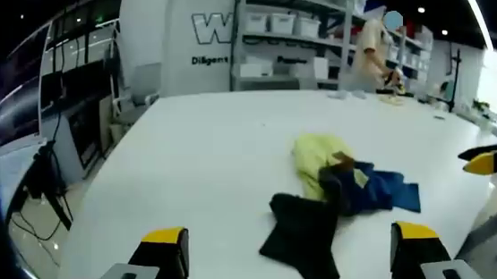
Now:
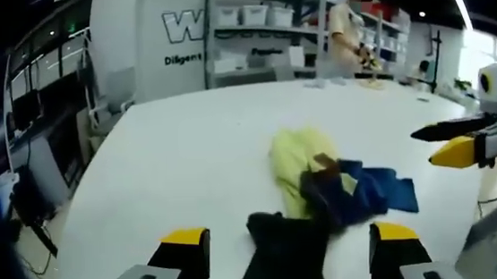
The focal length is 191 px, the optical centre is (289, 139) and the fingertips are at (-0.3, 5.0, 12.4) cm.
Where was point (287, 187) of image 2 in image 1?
[307, 180]
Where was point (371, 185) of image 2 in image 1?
[379, 185]
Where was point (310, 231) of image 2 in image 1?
[323, 211]
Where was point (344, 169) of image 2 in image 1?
[357, 166]
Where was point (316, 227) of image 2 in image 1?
[328, 209]
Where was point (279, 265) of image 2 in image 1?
[295, 237]
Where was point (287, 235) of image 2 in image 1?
[304, 215]
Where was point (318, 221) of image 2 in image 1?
[331, 205]
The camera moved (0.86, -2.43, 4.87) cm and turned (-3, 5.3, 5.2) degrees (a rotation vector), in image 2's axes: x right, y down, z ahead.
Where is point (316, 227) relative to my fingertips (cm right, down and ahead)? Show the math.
Match in image 1: (328, 209)
Lens distortion: too large to triangulate
Estimated depth ≈ 18.7 cm
Right of the camera ≈ 2.9 cm
Down from the camera ≈ 9.4 cm
From the fingertips = (right, down, depth) - fingertips = (2.9, 9.4, 18.7) - (-0.3, 5.0, 12.4) = (3.2, 4.4, 6.3) cm
Between the fingers? no
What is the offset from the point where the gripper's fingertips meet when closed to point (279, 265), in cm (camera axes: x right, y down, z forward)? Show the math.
Match in image 1: (295, 237)
Lens distortion: too large to triangulate
Estimated depth ≈ 17.4 cm
Right of the camera ≈ -1.0 cm
Down from the camera ≈ 13.6 cm
From the fingertips = (right, down, depth) - fingertips = (-1.0, 13.6, 17.4) - (-0.3, 5.0, 12.4) = (-0.7, 8.6, 5.0) cm
Between the fingers? no
